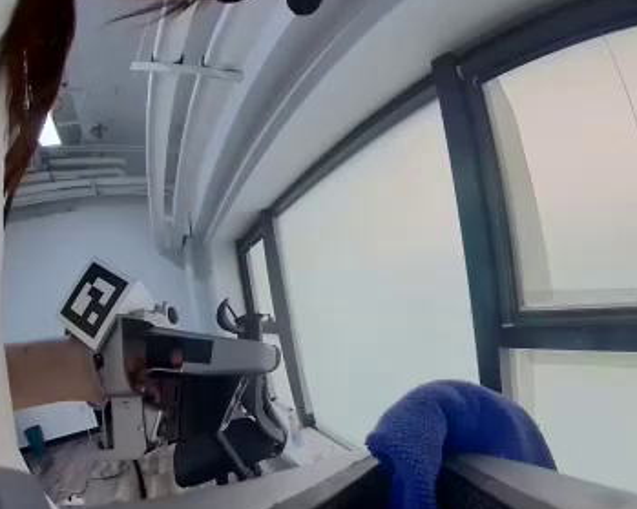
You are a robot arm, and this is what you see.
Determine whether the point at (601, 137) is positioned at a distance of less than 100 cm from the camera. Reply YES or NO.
YES.

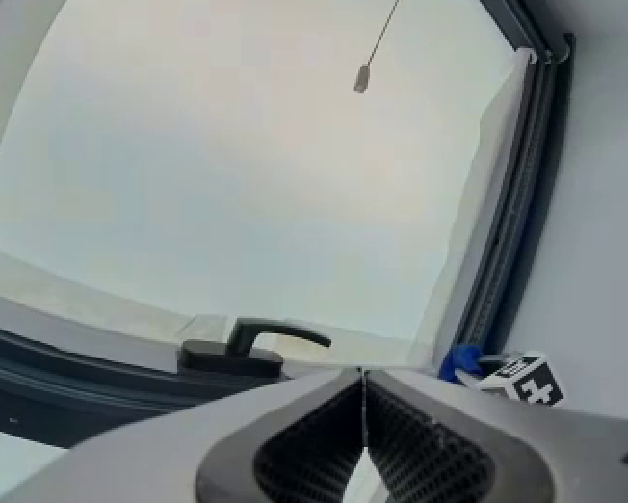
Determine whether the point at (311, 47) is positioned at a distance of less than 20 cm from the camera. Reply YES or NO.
NO.

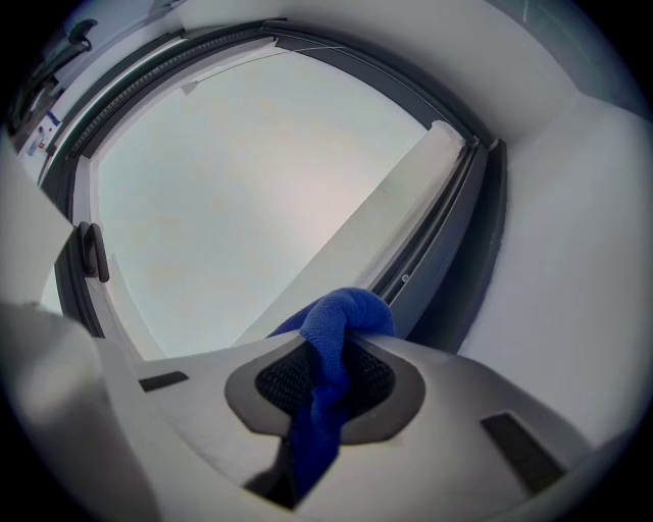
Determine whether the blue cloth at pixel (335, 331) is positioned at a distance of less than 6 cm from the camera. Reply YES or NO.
NO.

